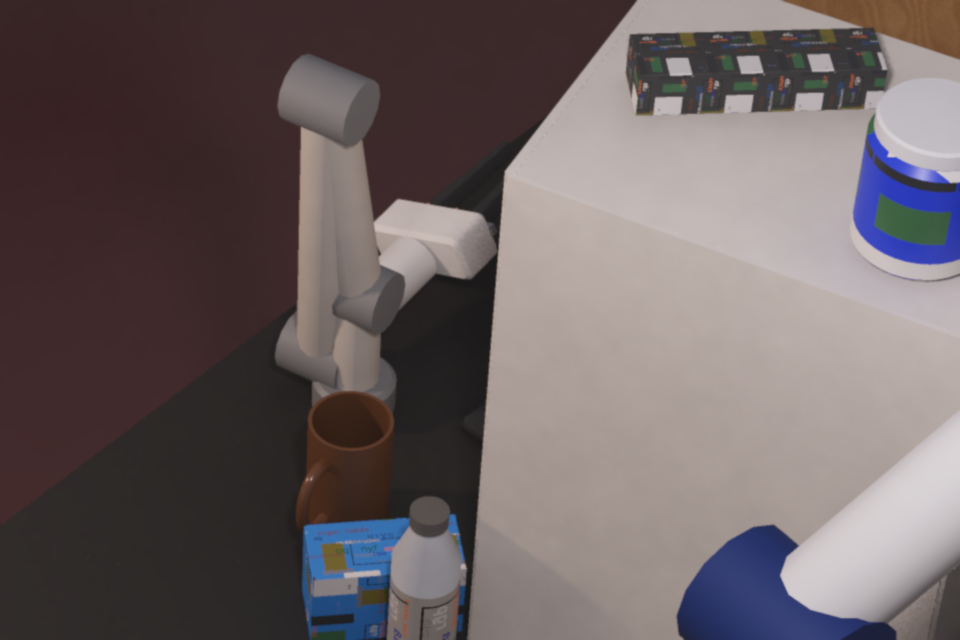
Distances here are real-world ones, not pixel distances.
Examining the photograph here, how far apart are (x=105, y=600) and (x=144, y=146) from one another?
156.7 centimetres

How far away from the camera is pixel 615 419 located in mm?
2346

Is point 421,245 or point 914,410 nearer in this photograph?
point 914,410

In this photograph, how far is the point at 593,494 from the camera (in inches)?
94.65

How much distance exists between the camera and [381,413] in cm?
263.8

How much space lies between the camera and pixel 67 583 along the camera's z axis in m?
2.618

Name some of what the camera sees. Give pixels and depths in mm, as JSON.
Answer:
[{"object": "box", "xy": [755, 71], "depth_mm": 2292}]

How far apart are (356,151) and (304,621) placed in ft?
1.234

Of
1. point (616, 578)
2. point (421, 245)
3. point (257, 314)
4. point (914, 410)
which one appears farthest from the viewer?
point (257, 314)

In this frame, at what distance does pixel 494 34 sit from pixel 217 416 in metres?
1.631

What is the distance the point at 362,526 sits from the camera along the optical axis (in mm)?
2581

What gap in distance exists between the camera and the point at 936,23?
3.010 metres

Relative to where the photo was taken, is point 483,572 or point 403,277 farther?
point 403,277

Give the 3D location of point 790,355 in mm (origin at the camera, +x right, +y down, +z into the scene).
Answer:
(210, 24, 2232)

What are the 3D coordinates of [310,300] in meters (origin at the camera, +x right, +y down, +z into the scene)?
(-0.138, -0.016, 2.679)

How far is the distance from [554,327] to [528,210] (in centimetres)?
10.0

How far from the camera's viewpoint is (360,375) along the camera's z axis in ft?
8.974

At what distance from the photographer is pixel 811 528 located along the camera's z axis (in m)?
2.324
